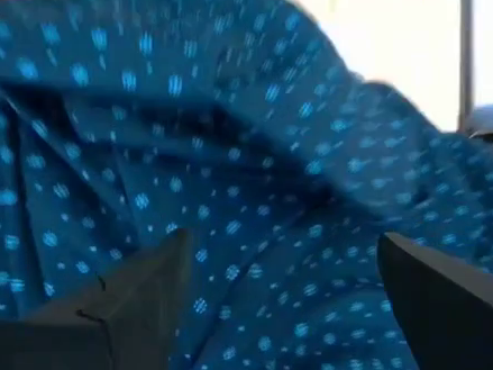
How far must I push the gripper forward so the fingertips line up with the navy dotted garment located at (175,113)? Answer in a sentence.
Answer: Moving straight along its axis, the tool tip reaches the level of the navy dotted garment located at (175,113) after 3.8 cm.
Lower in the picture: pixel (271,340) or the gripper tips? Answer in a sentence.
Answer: Pixel (271,340) is lower in the picture.
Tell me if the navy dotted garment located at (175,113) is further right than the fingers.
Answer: No
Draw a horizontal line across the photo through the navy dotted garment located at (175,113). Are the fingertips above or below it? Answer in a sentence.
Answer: The fingertips appear below the navy dotted garment located at (175,113) in the photo.
